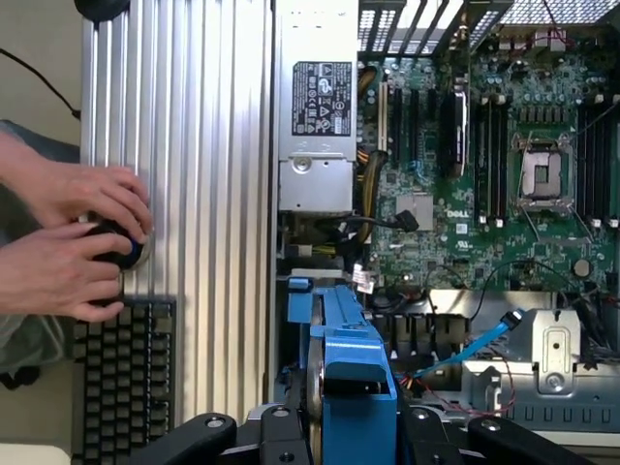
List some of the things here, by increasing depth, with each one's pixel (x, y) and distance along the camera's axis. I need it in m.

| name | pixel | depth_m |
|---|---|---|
| black RAM slot | [486, 179] | 0.447 |
| black RAM slot | [494, 181] | 0.457 |
| black RAM slot | [478, 128] | 0.462 |
| black RAM slot | [503, 144] | 0.462 |
| black RAM slot | [590, 134] | 0.463 |
| black RAM slot | [602, 166] | 0.463 |
| black RAM slot | [581, 145] | 0.464 |
| black RAM slot | [414, 119] | 0.466 |
| black keyboard | [124, 364] | 0.467 |
| black RAM slot | [397, 106] | 0.468 |
| black round object | [124, 262] | 0.470 |
| green motherboard | [473, 222] | 0.471 |

